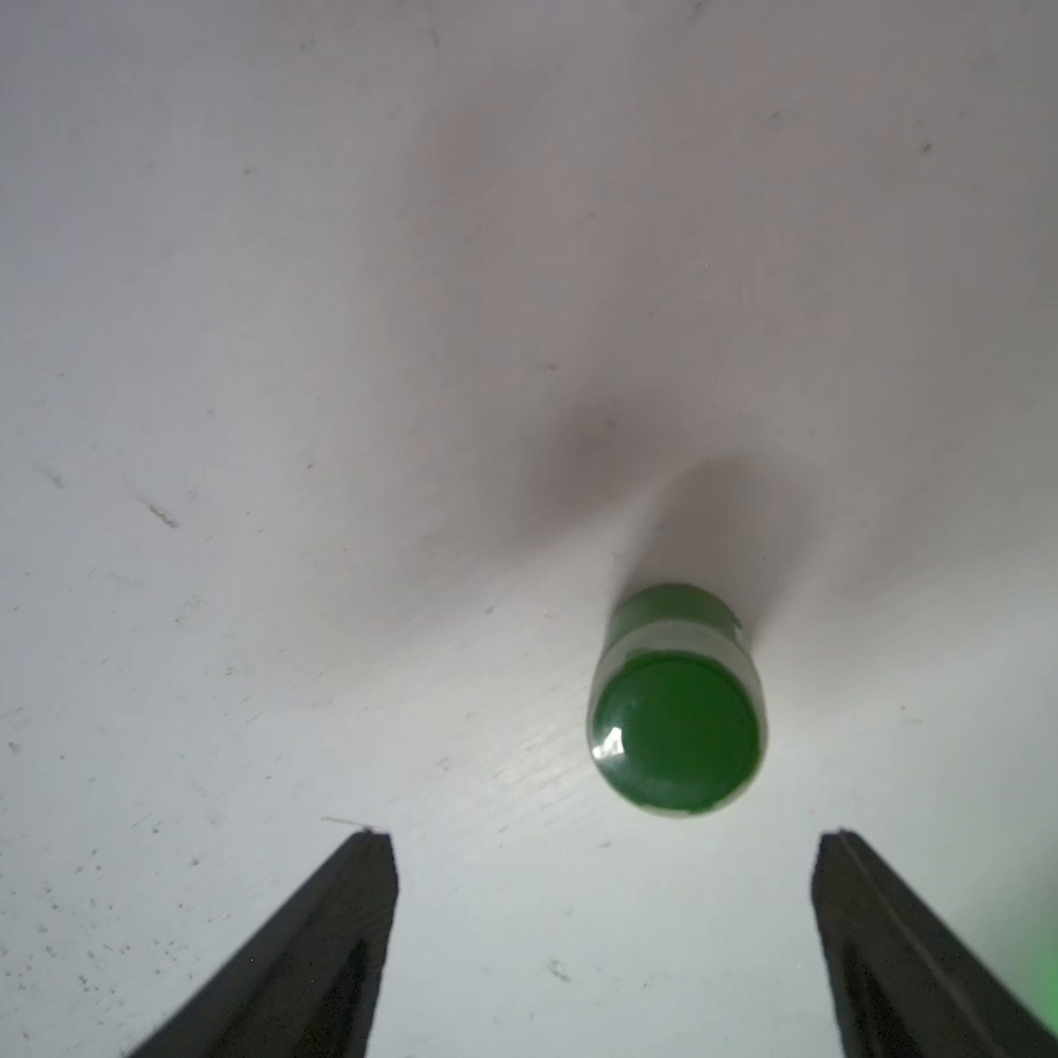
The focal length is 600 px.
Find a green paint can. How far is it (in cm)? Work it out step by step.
Position in the image: (675, 729)
Endpoints: (593, 685), (764, 714)
Size in the image = √((764 - 593)² + (714 - 685)²) = 173 px
True size ≈ 3.0 cm
Depth = focal length · true size / size in the image = 600 · 3.0 / 173 = 10.4 cm
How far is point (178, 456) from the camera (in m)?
0.144
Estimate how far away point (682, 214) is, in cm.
11.8
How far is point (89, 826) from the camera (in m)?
0.176
